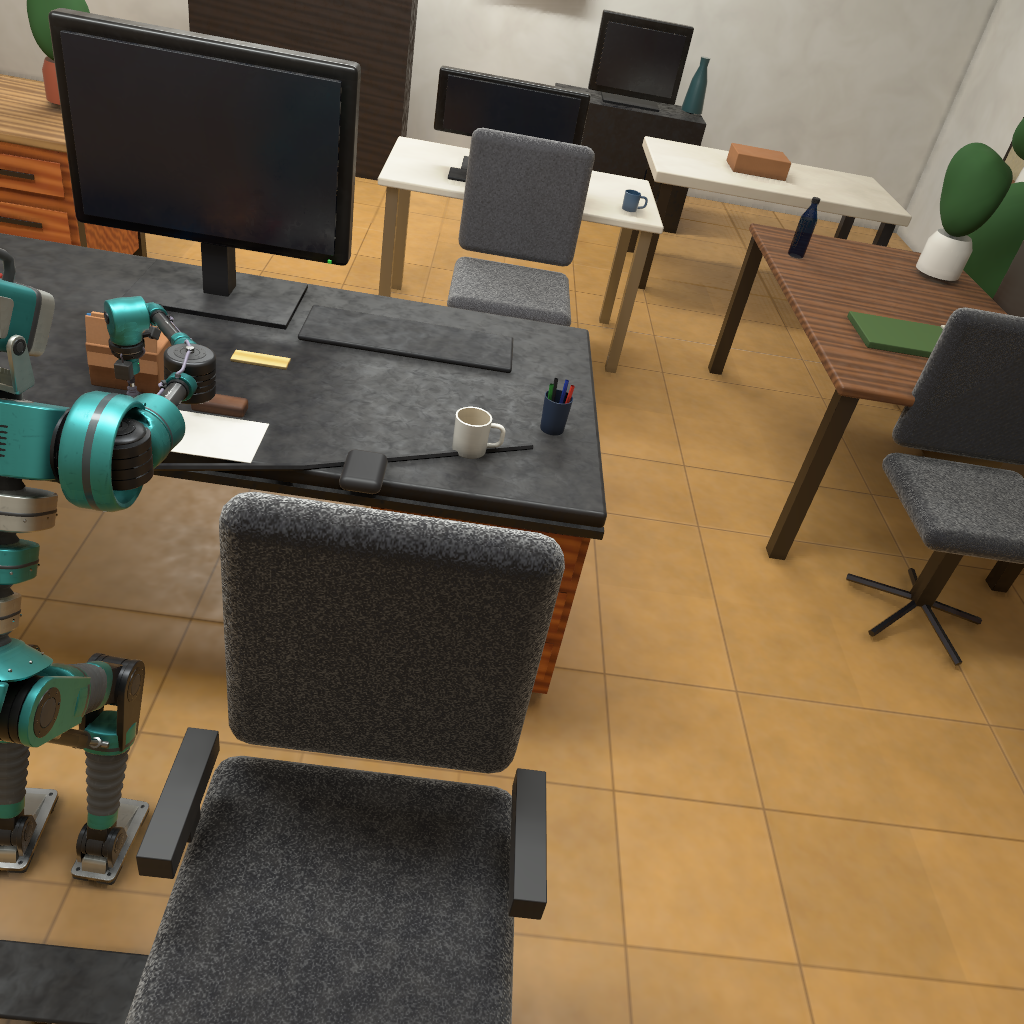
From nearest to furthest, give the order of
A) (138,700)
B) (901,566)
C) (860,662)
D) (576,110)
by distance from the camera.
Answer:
(138,700) → (860,662) → (901,566) → (576,110)

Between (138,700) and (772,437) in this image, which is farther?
(772,437)

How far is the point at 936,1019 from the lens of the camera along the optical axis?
1926mm

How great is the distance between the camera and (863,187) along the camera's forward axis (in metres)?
4.991

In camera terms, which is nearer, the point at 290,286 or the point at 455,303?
the point at 290,286

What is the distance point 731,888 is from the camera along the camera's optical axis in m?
2.096

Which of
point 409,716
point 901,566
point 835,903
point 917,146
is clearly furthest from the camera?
point 917,146

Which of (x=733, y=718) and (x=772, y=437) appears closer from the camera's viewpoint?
(x=733, y=718)

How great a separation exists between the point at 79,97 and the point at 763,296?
4019 millimetres

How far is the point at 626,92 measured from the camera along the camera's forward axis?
18.036 ft

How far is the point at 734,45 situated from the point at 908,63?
3.972 ft

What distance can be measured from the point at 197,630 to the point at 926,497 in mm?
2183

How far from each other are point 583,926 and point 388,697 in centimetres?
91.7

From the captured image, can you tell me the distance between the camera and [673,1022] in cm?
182.9

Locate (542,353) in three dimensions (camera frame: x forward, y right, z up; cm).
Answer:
(251.8, 8.8, 45.5)

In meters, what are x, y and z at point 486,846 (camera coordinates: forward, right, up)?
(1.492, -0.043, -0.569)

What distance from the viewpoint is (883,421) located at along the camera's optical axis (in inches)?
164.41

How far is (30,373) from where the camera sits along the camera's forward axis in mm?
1339

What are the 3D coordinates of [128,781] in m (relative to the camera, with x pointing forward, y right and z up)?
(2.061, -0.901, -0.633)

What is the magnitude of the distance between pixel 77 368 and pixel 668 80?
179.37 inches

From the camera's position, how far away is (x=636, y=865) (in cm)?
210.4

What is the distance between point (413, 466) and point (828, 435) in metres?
1.533

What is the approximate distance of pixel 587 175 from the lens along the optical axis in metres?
3.390
